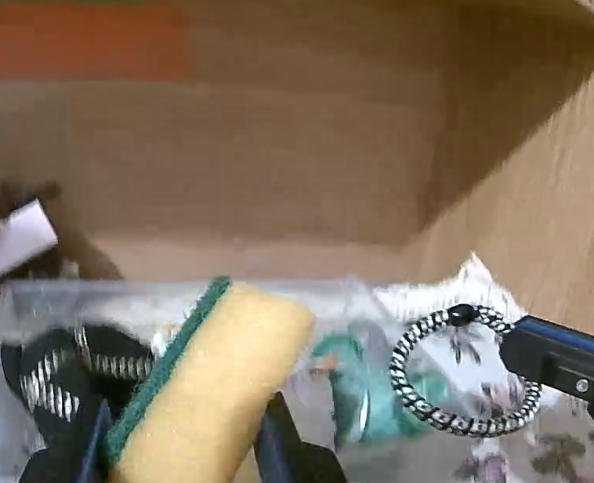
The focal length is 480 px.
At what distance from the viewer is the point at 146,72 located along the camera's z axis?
1.213ft

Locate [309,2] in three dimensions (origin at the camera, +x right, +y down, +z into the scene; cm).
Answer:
(2.2, -22.2, 41.3)

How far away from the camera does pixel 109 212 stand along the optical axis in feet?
1.312

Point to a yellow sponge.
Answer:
(215, 400)

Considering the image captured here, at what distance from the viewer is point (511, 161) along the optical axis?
0.468 meters

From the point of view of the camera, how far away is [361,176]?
0.522m

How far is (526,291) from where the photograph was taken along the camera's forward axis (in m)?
0.455

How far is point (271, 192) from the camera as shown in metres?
0.475

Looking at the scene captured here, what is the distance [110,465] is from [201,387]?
0.028 m

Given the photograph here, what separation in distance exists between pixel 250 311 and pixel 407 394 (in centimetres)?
7.0

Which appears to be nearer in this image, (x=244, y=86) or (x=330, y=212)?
(x=244, y=86)

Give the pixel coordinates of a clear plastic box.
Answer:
[59, 304]

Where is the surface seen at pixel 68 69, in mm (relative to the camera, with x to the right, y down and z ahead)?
(-174, -143, 336)

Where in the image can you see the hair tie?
[458,376]

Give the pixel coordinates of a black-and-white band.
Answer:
(59, 376)

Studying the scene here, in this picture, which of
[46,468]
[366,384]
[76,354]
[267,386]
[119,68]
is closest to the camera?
[46,468]

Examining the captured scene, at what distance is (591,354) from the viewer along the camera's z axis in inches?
6.02

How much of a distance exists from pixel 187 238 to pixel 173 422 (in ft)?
1.181

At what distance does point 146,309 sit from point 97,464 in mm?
229

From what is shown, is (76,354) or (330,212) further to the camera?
(330,212)

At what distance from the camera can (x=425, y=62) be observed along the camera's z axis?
50.1 cm
